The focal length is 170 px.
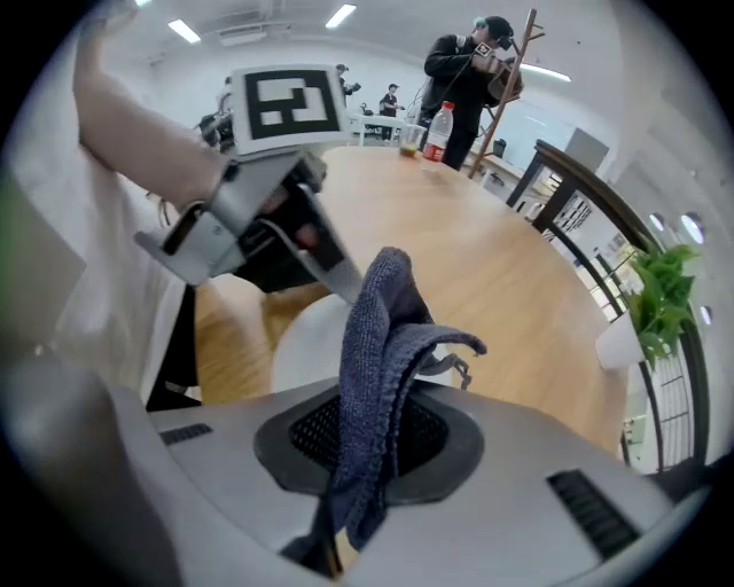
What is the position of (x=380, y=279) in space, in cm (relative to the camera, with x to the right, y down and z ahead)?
(0.5, -0.6, 8.5)

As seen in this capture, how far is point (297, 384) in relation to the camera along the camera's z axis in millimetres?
129

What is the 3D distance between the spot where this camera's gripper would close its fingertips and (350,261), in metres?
0.080

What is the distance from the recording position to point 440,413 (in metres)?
0.061

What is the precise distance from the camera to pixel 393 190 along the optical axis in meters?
0.350

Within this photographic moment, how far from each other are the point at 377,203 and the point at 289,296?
0.783 ft

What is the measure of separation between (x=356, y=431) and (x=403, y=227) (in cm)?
27.3

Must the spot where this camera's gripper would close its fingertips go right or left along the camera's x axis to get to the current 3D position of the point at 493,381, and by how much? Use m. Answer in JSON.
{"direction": "right", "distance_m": 0.139}

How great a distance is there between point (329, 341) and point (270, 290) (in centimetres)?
7.7

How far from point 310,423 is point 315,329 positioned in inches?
3.92

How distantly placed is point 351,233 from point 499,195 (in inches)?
160.88

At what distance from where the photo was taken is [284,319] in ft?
0.527

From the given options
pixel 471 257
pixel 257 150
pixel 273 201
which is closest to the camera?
pixel 257 150

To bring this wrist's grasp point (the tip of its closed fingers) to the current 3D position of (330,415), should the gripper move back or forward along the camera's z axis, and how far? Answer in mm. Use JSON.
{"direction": "back", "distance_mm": 35}

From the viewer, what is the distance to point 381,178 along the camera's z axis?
38.5 cm

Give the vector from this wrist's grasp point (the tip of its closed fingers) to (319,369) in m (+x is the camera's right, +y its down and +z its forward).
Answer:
(-0.037, 0.014, 0.033)

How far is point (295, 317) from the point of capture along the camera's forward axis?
163 mm

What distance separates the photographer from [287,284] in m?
0.157

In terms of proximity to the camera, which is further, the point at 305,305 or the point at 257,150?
the point at 305,305

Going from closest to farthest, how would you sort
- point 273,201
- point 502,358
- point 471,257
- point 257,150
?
1. point 257,150
2. point 273,201
3. point 502,358
4. point 471,257

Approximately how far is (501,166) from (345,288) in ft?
5.481

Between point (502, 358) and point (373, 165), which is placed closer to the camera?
point (502, 358)

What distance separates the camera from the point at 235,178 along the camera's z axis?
0.065m

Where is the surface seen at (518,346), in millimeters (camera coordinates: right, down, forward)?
(190, 70, 177)

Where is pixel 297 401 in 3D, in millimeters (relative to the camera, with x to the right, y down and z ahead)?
(-33, 50, 67)

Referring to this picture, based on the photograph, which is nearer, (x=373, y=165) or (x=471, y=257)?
(x=471, y=257)

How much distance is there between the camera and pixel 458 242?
274 mm
